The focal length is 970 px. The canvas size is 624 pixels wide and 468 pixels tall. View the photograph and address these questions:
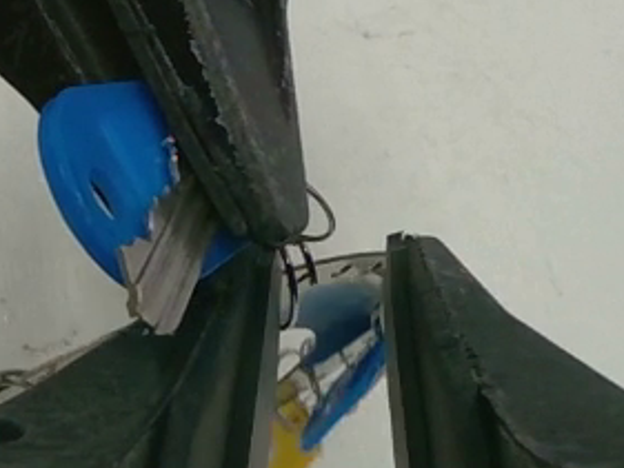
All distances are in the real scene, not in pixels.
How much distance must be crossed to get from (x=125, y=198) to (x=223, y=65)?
19 millimetres

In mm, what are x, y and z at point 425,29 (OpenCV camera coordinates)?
(56, -100, 463)

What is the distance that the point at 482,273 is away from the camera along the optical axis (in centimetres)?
40.5

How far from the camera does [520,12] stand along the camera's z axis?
49.1 cm

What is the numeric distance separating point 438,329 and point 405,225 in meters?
0.30

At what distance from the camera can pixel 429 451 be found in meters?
0.09

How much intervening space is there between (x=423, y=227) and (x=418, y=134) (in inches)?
1.88

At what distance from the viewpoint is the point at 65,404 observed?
83mm

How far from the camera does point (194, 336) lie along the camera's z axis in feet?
0.33

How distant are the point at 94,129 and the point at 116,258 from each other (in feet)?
0.04

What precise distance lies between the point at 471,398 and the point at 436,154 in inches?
13.81

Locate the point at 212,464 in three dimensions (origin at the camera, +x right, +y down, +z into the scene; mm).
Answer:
(-9, 20, 87)

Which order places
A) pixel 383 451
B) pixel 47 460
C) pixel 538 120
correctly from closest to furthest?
pixel 47 460
pixel 383 451
pixel 538 120

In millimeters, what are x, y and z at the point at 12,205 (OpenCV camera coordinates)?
(-109, -11, 356)

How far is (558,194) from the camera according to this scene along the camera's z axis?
43.9cm

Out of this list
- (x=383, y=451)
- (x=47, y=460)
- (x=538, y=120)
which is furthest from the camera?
(x=538, y=120)

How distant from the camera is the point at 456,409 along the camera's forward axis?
0.273ft

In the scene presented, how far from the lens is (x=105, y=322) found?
0.34 m

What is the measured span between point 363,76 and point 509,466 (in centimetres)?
38.4

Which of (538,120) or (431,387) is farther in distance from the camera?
(538,120)

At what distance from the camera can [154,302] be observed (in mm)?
91

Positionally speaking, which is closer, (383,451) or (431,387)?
(431,387)
